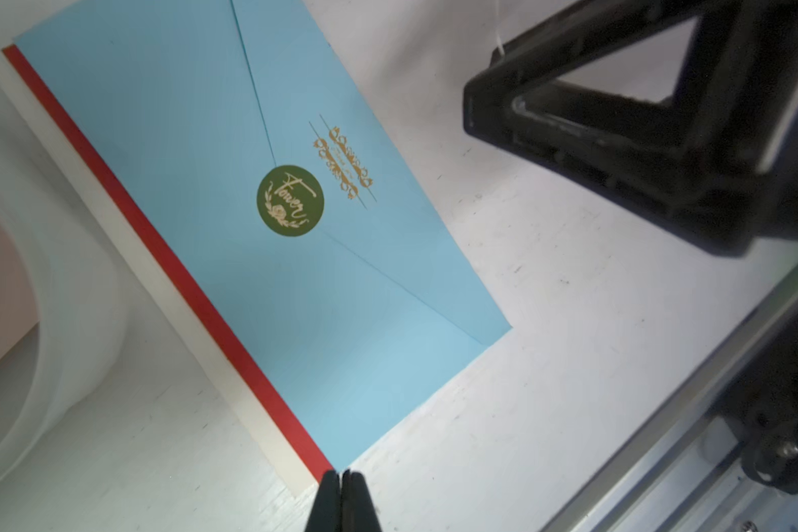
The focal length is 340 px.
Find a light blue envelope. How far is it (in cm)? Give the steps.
Position in the image: (357, 307)
Edge pixels: (177, 256), (370, 110)
Size in pixels = √((370 − 177)² + (256 − 110)²) = 242 px
Real size ≈ 11.1 cm
Distance = focal length × real size ÷ size in pixels = 340 × 11.1 ÷ 242 = 15.6 cm
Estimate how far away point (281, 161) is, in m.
0.159
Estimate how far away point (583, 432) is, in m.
0.188
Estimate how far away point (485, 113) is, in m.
0.109
